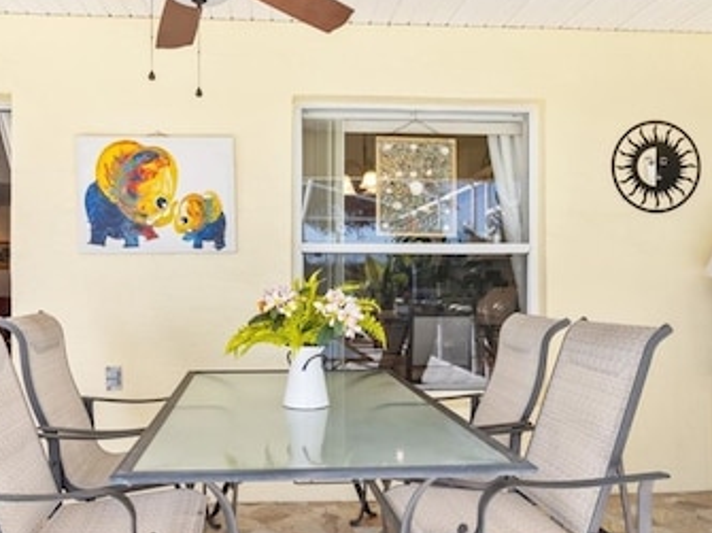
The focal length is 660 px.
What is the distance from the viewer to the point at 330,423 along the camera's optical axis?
6.66 ft

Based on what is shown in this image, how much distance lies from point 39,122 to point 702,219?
3.63m

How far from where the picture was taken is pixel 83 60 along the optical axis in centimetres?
344

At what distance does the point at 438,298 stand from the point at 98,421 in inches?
78.8

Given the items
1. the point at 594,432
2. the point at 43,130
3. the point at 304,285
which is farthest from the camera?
the point at 43,130

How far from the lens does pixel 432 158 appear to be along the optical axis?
3.91 metres

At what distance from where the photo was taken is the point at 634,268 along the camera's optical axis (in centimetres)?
381

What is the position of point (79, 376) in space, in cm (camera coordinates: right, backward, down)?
(-146, -338, 58)

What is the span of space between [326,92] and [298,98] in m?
0.15

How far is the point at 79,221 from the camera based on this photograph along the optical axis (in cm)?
338

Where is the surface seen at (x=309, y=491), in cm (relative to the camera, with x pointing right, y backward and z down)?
(-26, -348, 121)

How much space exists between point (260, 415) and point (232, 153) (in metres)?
1.76

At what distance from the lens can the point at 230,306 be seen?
11.4 feet

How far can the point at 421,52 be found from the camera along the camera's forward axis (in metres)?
3.69

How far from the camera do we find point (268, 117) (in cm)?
356

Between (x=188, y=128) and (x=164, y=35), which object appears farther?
(x=188, y=128)

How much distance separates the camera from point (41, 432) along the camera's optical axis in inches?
87.3

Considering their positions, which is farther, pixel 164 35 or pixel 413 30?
pixel 413 30

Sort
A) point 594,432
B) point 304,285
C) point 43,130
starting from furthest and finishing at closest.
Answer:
point 43,130
point 304,285
point 594,432

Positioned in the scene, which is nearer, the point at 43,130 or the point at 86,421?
the point at 86,421

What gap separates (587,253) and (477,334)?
2.45 feet

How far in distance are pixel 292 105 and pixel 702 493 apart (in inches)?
122

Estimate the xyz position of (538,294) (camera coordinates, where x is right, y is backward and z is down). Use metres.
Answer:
(1.01, -3.81, 0.16)
